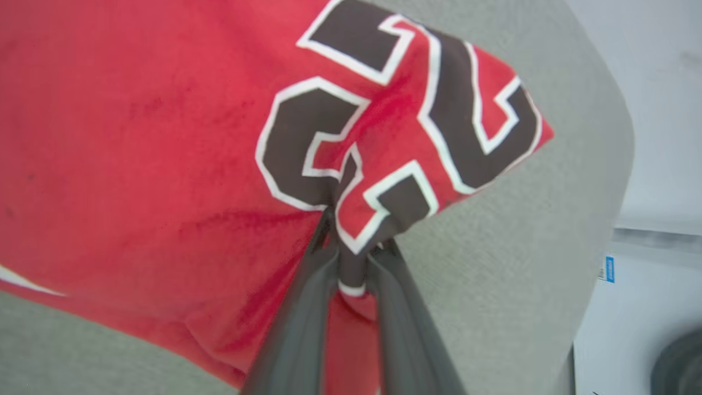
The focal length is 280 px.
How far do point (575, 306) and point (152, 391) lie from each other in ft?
1.089

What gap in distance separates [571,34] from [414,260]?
0.262m

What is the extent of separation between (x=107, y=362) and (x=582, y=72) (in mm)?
408

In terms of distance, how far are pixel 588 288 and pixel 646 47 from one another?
0.379 meters

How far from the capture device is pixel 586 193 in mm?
256

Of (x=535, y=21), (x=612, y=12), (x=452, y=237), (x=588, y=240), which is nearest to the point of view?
(x=452, y=237)

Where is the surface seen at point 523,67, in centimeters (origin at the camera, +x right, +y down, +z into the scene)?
(13.6, -10.3, 21.6)

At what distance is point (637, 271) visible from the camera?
0.620 meters

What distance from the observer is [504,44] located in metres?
0.206

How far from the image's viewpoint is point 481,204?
0.648 ft

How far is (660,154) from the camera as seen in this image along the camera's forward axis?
500 millimetres

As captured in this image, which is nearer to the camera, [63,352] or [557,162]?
[63,352]

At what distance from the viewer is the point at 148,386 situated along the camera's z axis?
13.4 cm

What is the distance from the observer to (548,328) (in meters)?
0.238

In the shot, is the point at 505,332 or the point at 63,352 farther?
the point at 505,332

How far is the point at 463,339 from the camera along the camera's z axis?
200mm

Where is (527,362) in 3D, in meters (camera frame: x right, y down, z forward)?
(0.148, 0.139, 0.229)
